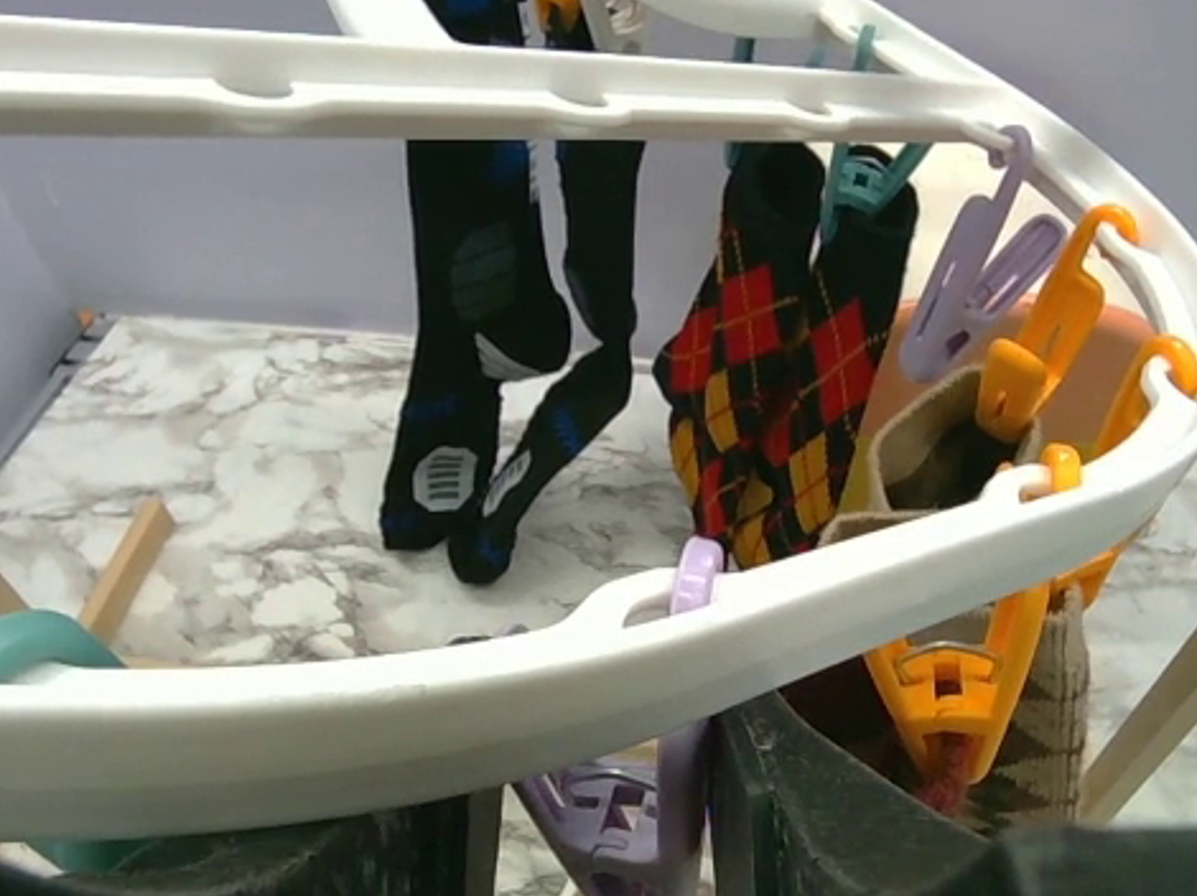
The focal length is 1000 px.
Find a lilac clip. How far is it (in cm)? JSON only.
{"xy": [622, 826], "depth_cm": 12.9}
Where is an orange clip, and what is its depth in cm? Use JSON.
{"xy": [1025, 367], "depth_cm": 23.4}
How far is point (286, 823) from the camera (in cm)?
8.3
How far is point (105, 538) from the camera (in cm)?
68.3
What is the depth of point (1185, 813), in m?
0.545
